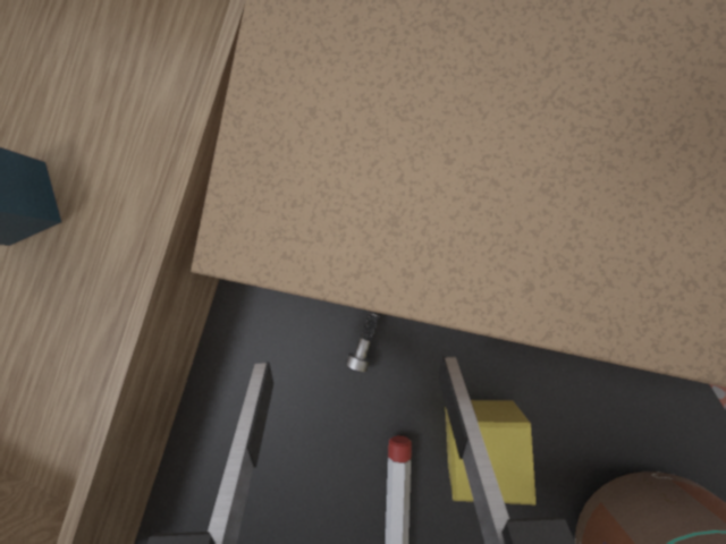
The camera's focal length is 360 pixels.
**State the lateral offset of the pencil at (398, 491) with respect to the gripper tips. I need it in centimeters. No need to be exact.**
Maybe 2 centimetres to the right.

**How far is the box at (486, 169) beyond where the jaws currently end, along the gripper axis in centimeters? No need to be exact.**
It's 2 centimetres.

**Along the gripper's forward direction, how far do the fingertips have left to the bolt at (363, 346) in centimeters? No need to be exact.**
That'd be 3 centimetres.

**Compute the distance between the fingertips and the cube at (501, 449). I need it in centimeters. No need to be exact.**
About 6 centimetres straight-line.

